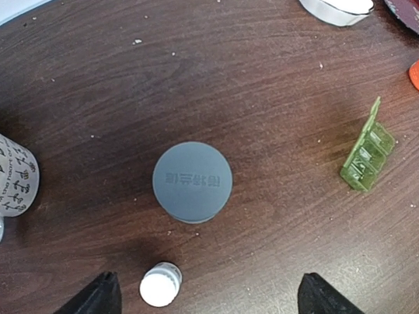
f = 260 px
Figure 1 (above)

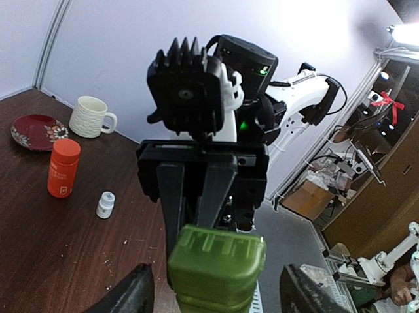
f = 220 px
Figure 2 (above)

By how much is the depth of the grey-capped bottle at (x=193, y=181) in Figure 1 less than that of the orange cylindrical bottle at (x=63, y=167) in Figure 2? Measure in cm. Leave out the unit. 15.0
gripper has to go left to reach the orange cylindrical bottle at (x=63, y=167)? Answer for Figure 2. yes
